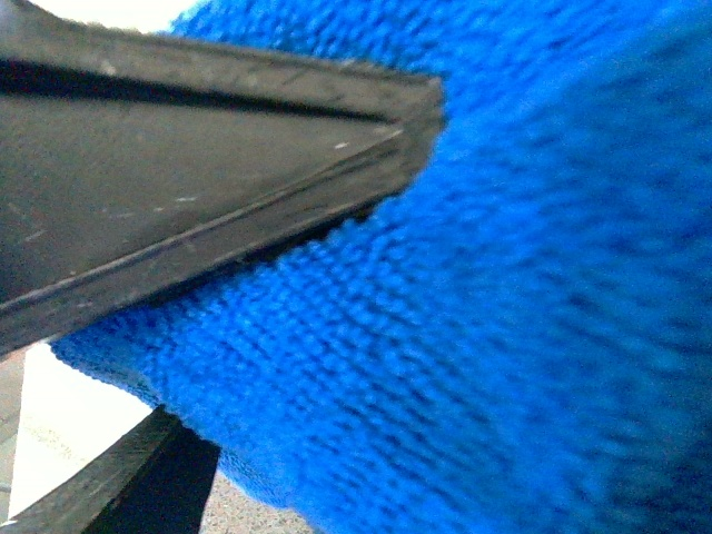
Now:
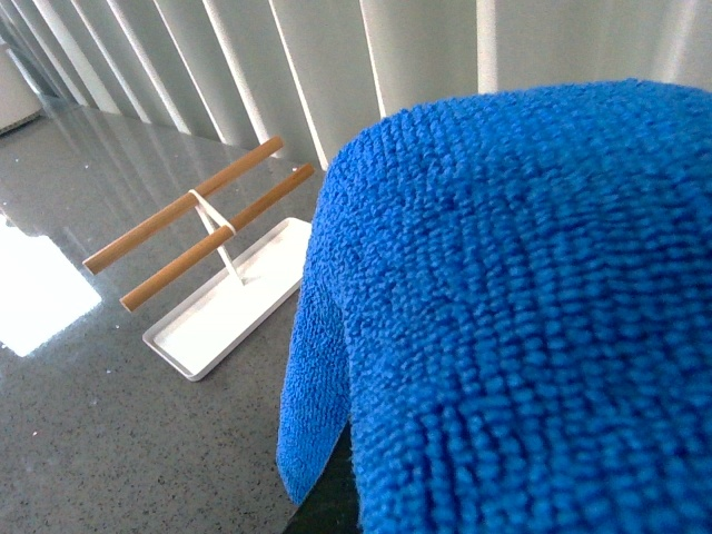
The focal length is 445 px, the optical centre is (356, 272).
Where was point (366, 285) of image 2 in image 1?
moved
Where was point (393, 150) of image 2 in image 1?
moved
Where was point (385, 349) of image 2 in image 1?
moved
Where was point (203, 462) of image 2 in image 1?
out of view
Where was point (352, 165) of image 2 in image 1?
moved
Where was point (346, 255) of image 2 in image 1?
moved
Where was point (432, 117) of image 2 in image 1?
moved
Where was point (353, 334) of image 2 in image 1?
moved
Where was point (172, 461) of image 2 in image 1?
out of view
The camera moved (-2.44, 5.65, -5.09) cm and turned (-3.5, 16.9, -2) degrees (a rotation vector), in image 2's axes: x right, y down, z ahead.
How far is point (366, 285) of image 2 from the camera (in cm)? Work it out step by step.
Same point in image 1: it moved, so can't triangulate
Depth by eye ≈ 6.7 cm
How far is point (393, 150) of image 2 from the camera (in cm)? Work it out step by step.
Same point in image 1: it moved, so can't triangulate
Depth by eye ≈ 7.0 cm
